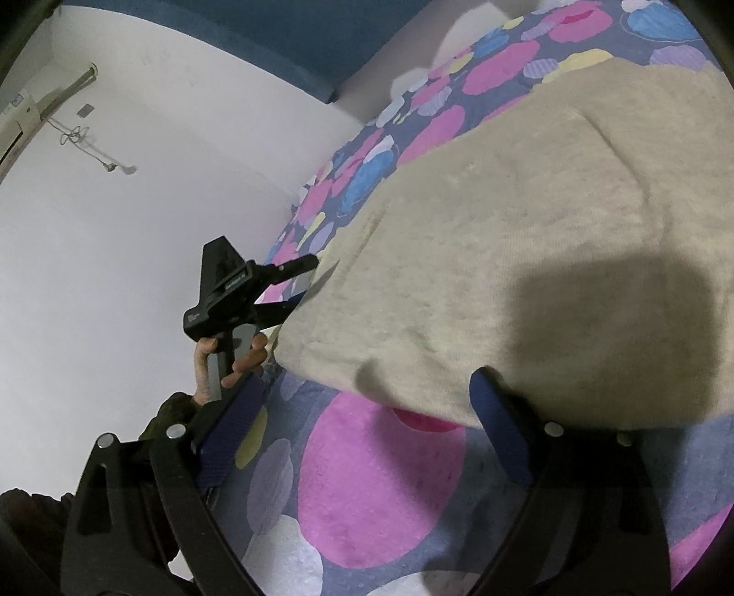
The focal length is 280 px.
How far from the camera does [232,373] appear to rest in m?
0.265

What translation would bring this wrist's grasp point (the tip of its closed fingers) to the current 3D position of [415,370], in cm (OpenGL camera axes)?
(2.4, -0.2, -0.8)

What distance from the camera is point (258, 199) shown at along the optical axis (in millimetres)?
1137

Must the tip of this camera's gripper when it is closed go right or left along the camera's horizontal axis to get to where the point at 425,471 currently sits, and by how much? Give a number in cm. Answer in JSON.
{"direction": "right", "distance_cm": 2.4}

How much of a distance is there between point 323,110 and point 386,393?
0.910 meters

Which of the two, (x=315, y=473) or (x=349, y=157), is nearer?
(x=315, y=473)

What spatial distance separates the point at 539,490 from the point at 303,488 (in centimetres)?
16.0

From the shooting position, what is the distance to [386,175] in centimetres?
38.8

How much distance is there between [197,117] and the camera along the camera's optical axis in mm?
887

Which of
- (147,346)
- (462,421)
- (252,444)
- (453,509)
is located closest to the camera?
(453,509)

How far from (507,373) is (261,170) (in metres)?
1.309

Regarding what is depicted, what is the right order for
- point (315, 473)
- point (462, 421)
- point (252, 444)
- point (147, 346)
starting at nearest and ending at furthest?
point (462, 421), point (315, 473), point (252, 444), point (147, 346)

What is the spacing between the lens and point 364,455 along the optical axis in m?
0.134

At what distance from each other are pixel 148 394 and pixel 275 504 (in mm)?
1043

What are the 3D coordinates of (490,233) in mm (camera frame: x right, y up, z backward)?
(72, 36, -149)

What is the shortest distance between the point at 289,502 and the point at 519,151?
30.3 centimetres

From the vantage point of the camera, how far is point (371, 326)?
193 millimetres

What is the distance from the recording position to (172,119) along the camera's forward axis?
914mm

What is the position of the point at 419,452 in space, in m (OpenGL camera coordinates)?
(0.023, -0.070, -0.110)

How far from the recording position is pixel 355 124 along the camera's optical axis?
783mm

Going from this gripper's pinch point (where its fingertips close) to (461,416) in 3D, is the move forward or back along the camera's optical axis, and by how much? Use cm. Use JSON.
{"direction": "back", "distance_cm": 2.6}

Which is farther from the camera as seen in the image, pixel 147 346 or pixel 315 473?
pixel 147 346

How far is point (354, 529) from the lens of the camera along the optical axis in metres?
0.105

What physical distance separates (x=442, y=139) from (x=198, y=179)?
3.699 feet

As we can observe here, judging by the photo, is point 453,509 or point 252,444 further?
point 252,444

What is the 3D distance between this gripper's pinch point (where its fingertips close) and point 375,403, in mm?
35

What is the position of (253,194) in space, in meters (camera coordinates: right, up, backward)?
(-0.505, 0.452, -1.127)
